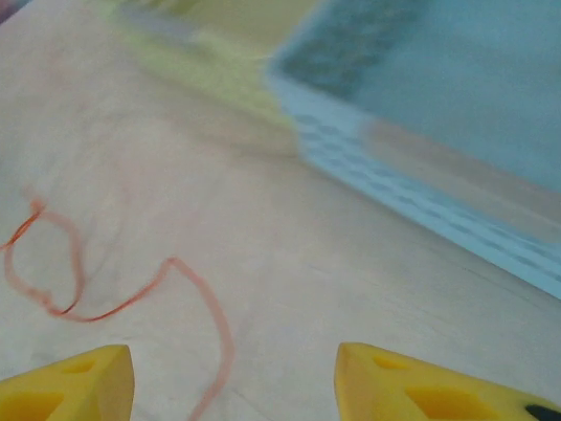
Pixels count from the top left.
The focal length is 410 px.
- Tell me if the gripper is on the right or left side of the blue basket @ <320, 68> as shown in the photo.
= left
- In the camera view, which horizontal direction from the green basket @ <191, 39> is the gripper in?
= right
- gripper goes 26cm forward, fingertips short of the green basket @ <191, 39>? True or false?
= false
